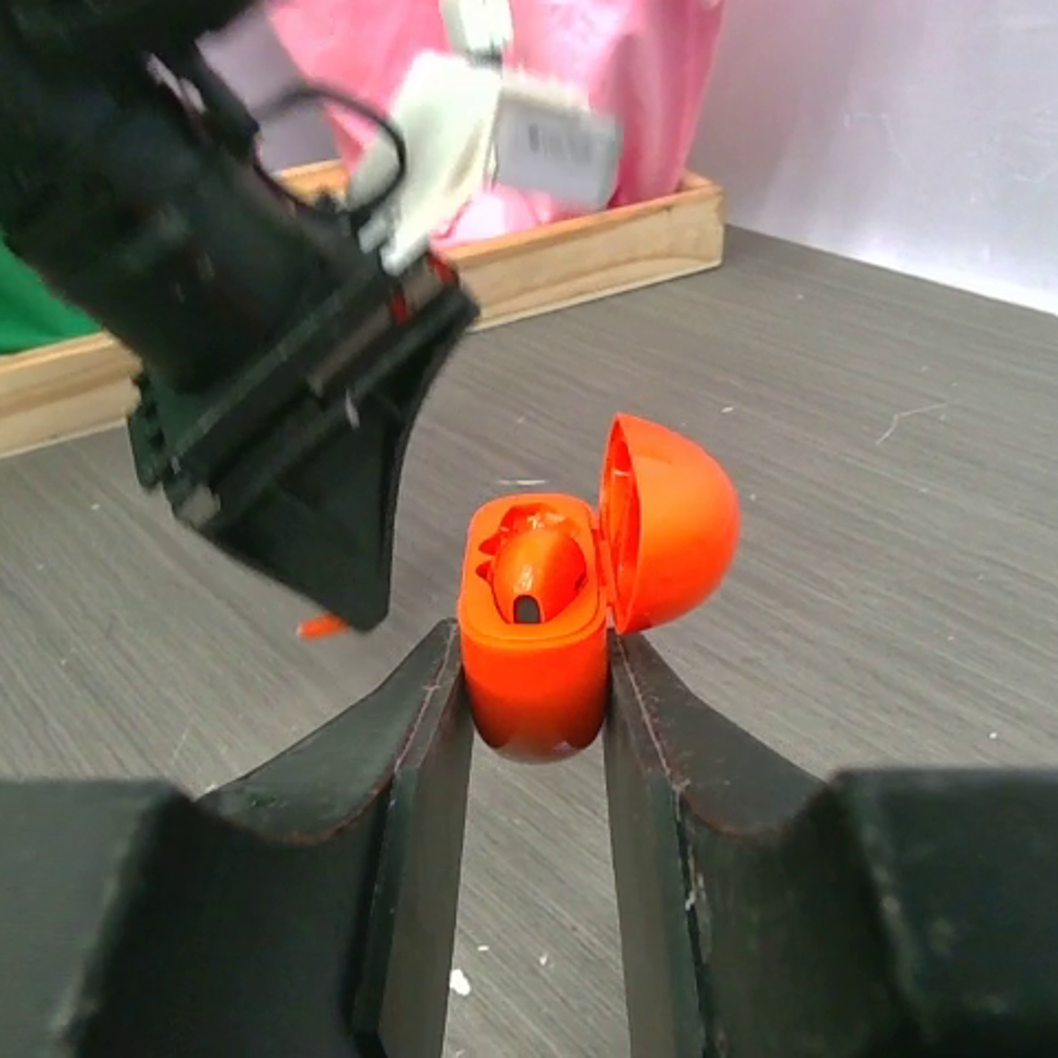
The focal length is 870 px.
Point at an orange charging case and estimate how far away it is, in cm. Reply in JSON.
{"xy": [558, 571], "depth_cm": 11.8}
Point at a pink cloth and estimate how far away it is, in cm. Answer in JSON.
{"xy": [638, 54], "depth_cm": 49.5}
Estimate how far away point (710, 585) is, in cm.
11.5
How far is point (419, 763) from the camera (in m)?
0.088
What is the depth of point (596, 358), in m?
0.521
